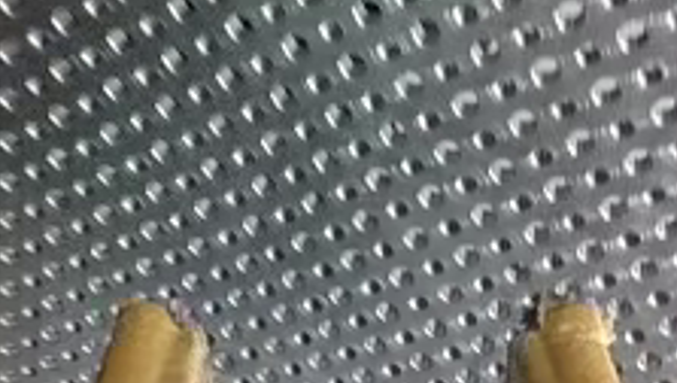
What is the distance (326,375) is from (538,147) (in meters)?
0.148

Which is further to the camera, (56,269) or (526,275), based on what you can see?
(56,269)

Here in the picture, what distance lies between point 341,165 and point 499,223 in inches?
2.40

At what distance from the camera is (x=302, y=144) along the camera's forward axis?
32.9 centimetres

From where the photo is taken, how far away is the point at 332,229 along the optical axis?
1.155ft

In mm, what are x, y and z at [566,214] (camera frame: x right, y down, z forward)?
(81, 8, 322)

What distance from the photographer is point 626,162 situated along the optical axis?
0.305m

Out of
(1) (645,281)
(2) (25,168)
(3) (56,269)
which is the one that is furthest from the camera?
(3) (56,269)

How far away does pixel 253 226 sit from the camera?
36.0 centimetres

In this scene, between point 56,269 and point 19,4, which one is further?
point 56,269

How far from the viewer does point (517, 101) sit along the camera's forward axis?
0.989ft

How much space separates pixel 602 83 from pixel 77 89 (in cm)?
18.6

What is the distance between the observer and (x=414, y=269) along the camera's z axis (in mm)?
351

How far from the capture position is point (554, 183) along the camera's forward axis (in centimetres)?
31.8

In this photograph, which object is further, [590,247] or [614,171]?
[590,247]

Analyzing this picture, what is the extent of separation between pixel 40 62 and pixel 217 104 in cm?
6.6

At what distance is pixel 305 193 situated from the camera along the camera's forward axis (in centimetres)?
34.2

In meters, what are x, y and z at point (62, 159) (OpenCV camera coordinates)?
(-0.109, -0.013, 0.362)

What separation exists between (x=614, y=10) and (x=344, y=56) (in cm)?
8.7

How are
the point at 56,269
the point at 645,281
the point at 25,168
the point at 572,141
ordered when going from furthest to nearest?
the point at 56,269 → the point at 25,168 → the point at 645,281 → the point at 572,141

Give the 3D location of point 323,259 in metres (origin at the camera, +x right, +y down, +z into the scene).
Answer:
(-0.006, 0.027, 0.359)

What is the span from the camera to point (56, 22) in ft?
1.061

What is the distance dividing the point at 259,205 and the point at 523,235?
0.100 m
